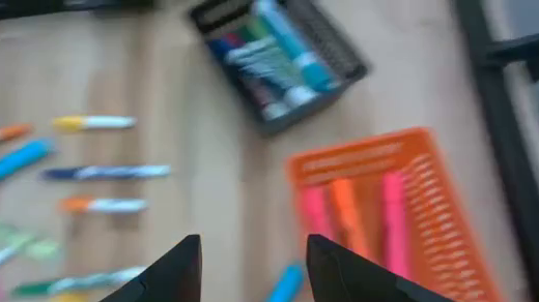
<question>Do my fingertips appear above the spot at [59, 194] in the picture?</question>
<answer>no</answer>
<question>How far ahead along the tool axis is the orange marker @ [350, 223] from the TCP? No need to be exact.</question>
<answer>15 centimetres</answer>
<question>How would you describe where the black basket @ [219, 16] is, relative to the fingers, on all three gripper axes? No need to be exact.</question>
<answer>1 centimetre to the left, 10 centimetres up, 29 centimetres forward</answer>
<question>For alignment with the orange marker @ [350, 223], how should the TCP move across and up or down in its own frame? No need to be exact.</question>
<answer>10 centimetres to the right, 7 centimetres down</answer>
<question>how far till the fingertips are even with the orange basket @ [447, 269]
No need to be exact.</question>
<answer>12 centimetres</answer>
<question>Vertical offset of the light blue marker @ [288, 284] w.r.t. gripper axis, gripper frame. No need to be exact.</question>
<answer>12 centimetres down</answer>
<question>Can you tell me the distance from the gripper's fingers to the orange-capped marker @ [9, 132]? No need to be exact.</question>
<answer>37 centimetres</answer>
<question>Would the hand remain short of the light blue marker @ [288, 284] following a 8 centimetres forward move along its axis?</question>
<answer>yes</answer>
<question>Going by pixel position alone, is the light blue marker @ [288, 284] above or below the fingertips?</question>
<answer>below</answer>
